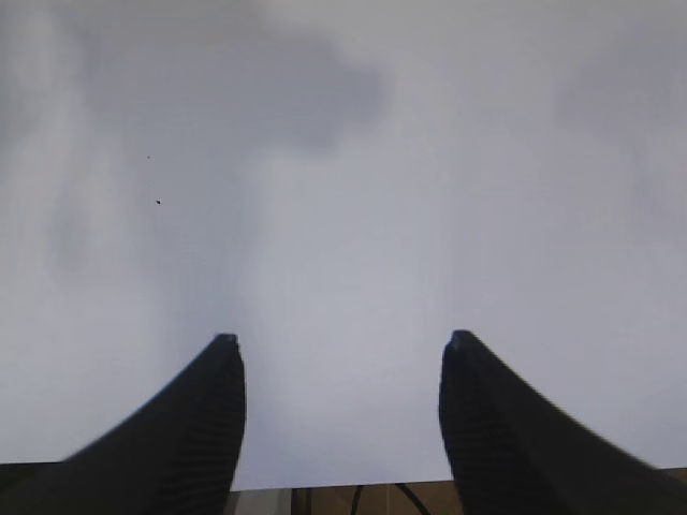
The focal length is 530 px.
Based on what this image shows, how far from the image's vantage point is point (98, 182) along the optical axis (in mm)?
308

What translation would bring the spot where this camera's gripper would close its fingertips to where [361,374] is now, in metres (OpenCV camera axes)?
(0.011, 0.060, 0.208)

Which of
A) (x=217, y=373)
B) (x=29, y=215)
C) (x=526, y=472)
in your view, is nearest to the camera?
(x=526, y=472)

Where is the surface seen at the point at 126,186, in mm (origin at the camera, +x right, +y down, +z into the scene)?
(-128, -30, 309)

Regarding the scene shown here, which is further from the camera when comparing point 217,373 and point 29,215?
point 29,215

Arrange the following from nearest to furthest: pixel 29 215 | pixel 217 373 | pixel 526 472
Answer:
1. pixel 526 472
2. pixel 217 373
3. pixel 29 215

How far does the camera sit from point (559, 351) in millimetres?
333

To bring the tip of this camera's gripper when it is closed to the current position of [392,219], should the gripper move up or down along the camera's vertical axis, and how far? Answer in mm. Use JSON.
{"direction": "up", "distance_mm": 36}

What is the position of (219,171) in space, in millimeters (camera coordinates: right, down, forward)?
(-74, -39, 310)

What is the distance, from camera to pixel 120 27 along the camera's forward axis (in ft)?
0.979

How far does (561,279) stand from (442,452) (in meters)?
0.132

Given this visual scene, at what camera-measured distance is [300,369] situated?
326 millimetres

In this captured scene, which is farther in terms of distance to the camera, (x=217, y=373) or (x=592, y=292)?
(x=592, y=292)

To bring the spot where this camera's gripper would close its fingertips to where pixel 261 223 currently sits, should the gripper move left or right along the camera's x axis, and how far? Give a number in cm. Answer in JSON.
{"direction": "left", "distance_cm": 4.9}

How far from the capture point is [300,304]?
32.2 cm

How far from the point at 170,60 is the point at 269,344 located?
17.6 centimetres

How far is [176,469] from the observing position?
7.5 cm

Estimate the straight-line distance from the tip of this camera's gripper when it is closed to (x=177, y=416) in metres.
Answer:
0.046

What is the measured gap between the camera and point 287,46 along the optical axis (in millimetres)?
304

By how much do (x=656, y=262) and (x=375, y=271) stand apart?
17.4 centimetres

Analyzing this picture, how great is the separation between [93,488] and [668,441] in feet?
1.249

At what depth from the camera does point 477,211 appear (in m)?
0.320

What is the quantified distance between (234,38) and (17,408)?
256 mm

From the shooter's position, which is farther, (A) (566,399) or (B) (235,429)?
(A) (566,399)

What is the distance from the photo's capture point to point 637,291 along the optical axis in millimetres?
330

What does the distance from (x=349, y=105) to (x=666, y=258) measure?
8.53 inches

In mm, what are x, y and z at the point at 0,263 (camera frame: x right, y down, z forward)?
(-202, 15, 311)
